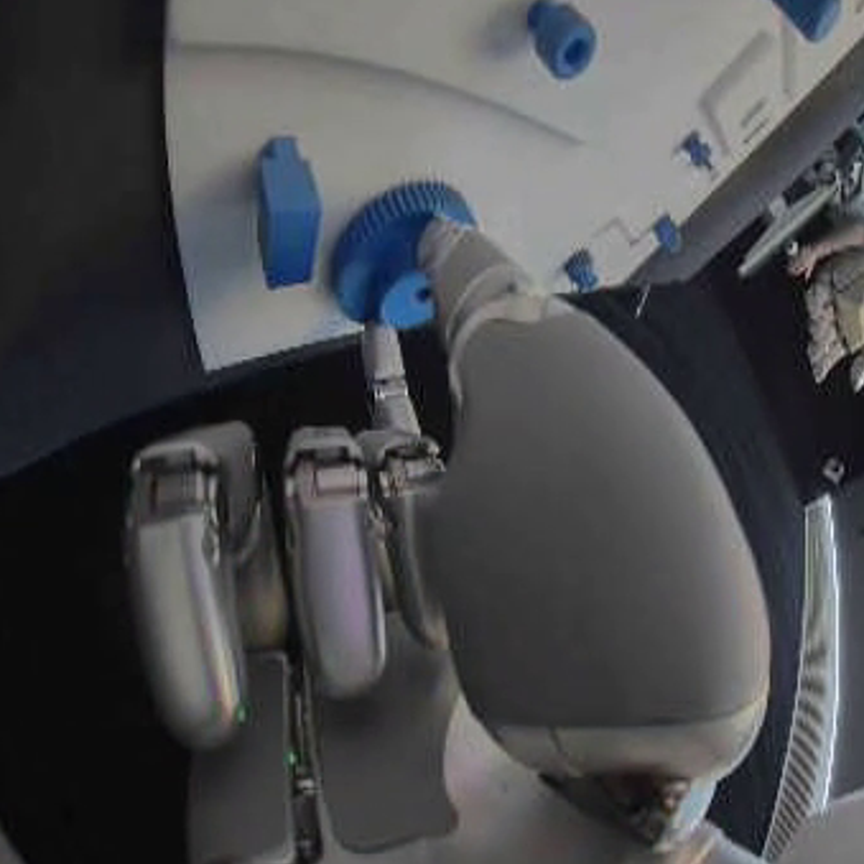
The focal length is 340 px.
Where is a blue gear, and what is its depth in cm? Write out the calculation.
Location: (373, 268)
Edges: (366, 319), (429, 182)
Span in pixels = √((429 - 366)² + (319 - 182)²) = 151 px
Actual span ≈ 5.5 cm
Depth = focal length · actual span / span in pixels = 340 · 5.5 / 151 = 12.4 cm
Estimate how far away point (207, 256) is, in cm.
8.5
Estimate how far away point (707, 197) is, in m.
0.28
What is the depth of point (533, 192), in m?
0.15
